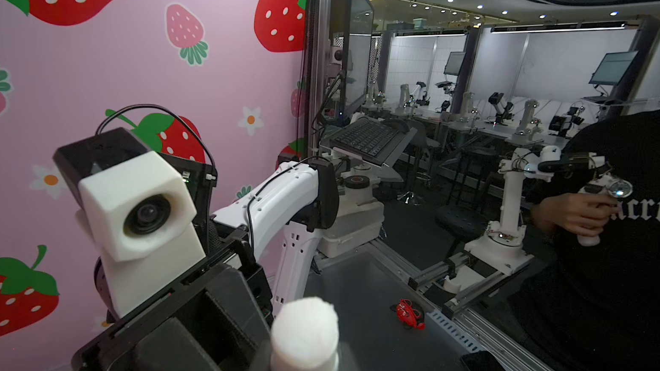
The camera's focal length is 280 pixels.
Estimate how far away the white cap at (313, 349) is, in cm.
6.8
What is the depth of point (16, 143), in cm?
44.9
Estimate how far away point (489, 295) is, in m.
0.802
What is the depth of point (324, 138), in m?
0.729
